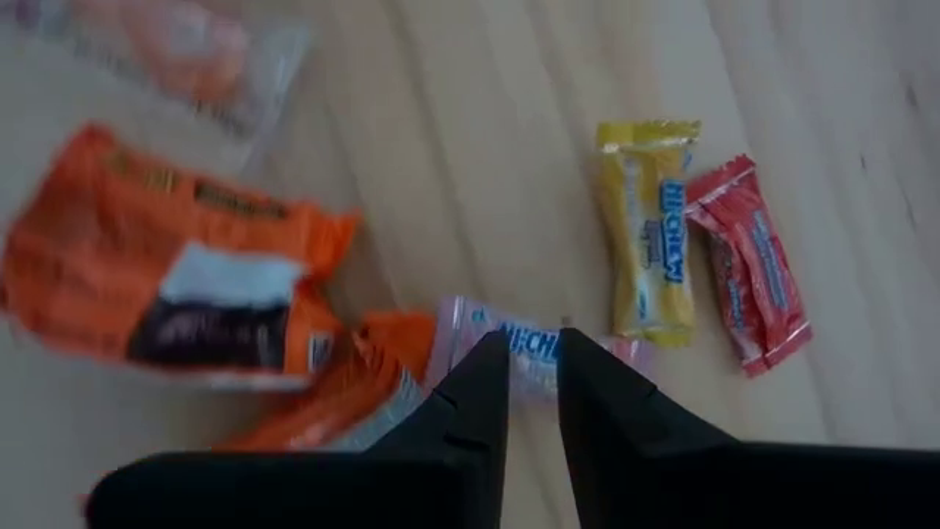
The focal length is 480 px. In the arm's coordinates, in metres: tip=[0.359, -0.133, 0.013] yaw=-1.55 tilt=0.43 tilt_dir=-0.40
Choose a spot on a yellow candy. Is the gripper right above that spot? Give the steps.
Yellow candy: at (644, 147)
Going straight down, the gripper lands at: (498, 338)
Error right in the picture ≈ 0.034 m
Error up in the picture ≈ 0.049 m
Picture right, in the arm's axes = (cos(yaw), sin(yaw)) = (cos(-1.55), sin(-1.55)) = (0.021, -1.000)
Picture up, in the arm's axes = (-sin(yaw), cos(yaw)) = (1.000, 0.021)
Move = error right · picture right + error up · picture up = 0.034 · (0.021, -1.000) + 0.049 · (1.000, 0.021) = (0.050, -0.033) m
Goal = tip + move = (0.359, -0.133) + (0.050, -0.033) = (0.409, -0.166) m
Length of the move = √(0.050² + (-0.033)²) = 0.060 m
Lined up (within 0.02 m)? 0.060 ≥ 0.02, so no
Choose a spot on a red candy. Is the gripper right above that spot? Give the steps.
Red candy: at (761, 306)
Going straight down, the gripper lands at: (498, 338)
Error right in the picture ≈ 0.075 m
Error up in the picture ≈ 0.007 m
Picture right, in the arm's axes = (cos(yaw), sin(yaw)) = (cos(-1.55), sin(-1.55)) = (0.021, -1.000)
Picture up, in the arm's axes = (-sin(yaw), cos(yaw)) = (1.000, 0.021)
Move = error right · picture right + error up · picture up = 0.075 · (0.021, -1.000) + 0.007 · (1.000, 0.021) = (0.009, -0.075) m
Goal = tip + move = (0.359, -0.133) + (0.009, -0.075) = (0.368, -0.208) m
Length of the move = √(0.009² + (-0.075)²) = 0.076 m
Lined up (within 0.02 m)? 0.076 ≥ 0.02, so no
